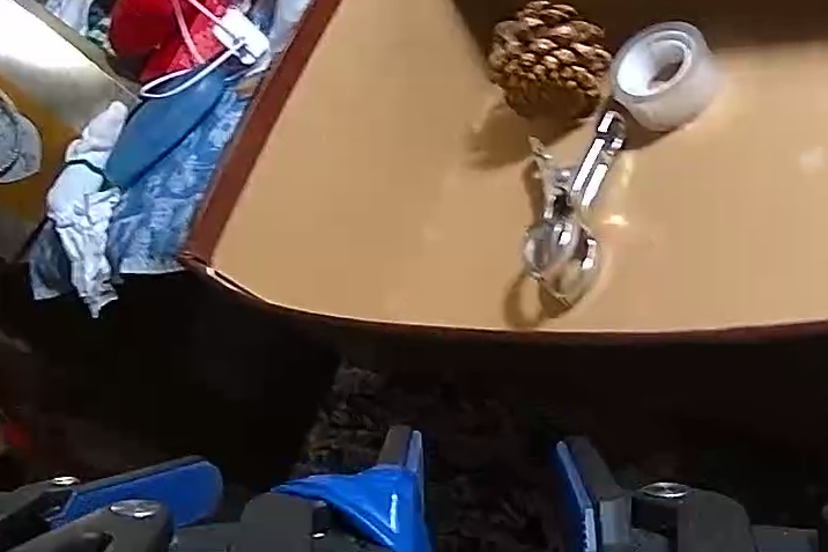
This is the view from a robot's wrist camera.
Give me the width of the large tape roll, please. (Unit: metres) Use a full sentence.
A gripper closing on the large tape roll needs an opening of about 0.04 m.
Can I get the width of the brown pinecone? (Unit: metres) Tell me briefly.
The brown pinecone has a width of 0.05 m.
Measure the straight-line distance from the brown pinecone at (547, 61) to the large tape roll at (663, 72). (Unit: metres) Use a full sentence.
The Euclidean distance from the brown pinecone at (547, 61) to the large tape roll at (663, 72) measures 0.05 m.
